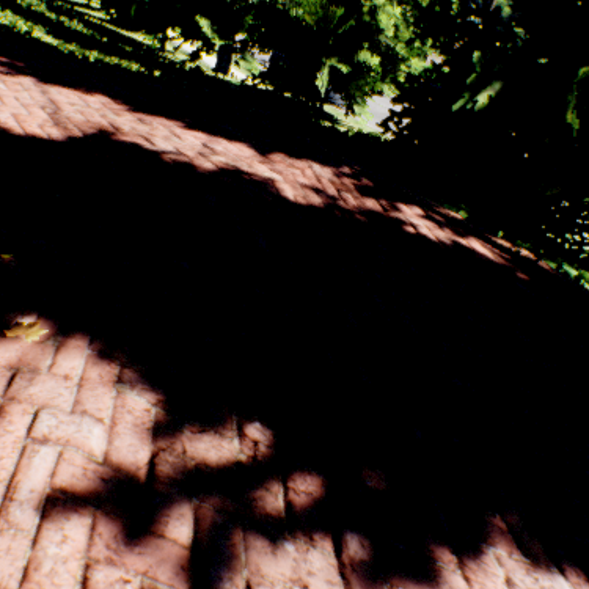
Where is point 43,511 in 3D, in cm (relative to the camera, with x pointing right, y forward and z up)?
(-88, 192, -74)

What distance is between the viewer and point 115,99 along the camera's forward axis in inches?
231

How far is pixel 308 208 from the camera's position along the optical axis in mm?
4614

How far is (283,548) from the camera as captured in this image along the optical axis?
6.89 ft

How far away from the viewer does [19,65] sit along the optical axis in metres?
6.12

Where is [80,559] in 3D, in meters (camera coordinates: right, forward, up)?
(-0.71, 1.85, -0.87)

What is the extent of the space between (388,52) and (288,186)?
6.46 meters

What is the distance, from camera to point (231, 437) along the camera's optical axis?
2.40 metres

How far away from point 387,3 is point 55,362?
8940mm

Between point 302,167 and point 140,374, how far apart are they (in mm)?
3546

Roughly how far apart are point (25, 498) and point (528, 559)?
2105mm

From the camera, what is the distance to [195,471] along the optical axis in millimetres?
2220

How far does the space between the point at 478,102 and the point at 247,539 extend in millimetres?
5051

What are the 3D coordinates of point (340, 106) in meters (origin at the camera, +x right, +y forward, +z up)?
(1.84, 19.31, 7.64)

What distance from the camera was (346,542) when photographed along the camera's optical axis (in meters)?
2.20

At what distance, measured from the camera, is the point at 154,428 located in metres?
2.31

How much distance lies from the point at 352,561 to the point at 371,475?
0.42 metres

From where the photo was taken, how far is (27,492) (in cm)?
195
